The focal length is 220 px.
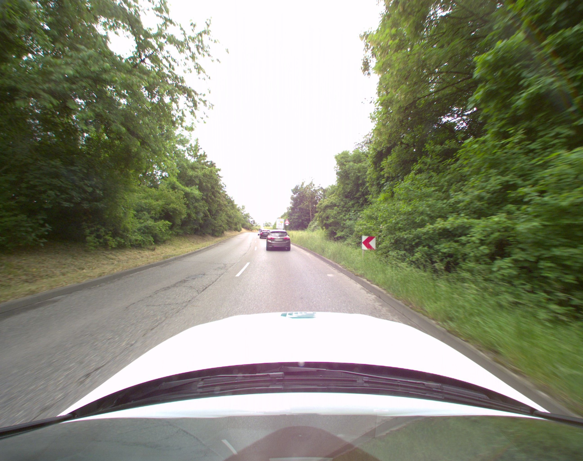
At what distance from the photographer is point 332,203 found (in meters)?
18.4

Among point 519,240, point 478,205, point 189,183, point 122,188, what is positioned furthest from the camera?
point 189,183

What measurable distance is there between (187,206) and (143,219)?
573cm

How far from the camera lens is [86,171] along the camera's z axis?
22.1 feet

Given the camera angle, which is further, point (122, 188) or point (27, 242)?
point (122, 188)

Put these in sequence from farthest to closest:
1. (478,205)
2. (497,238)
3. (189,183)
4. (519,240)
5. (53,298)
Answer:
(189,183) > (53,298) > (478,205) > (497,238) > (519,240)

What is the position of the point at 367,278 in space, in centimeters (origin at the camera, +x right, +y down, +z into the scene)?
(199, 135, 606)

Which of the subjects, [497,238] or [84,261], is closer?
[497,238]

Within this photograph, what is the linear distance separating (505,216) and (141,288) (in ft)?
26.7

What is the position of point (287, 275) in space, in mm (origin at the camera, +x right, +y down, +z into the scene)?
(-281, 1518, 7248)

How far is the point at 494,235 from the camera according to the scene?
3.46 meters

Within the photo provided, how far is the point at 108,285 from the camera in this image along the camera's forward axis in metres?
6.06

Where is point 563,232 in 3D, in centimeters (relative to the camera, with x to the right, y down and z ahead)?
(365, 5, 297)

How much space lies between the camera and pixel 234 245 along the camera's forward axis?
2076cm

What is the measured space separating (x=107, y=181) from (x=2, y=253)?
3.64 m

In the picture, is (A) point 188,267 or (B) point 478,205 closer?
(B) point 478,205

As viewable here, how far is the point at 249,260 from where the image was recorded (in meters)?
11.0

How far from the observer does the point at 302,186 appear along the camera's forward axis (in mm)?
54544

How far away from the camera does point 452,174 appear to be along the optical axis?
5498 mm

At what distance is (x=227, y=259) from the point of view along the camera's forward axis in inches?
430

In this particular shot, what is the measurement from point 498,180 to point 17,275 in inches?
444

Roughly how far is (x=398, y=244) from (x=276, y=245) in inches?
380

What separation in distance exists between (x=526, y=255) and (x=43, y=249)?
12.4 m
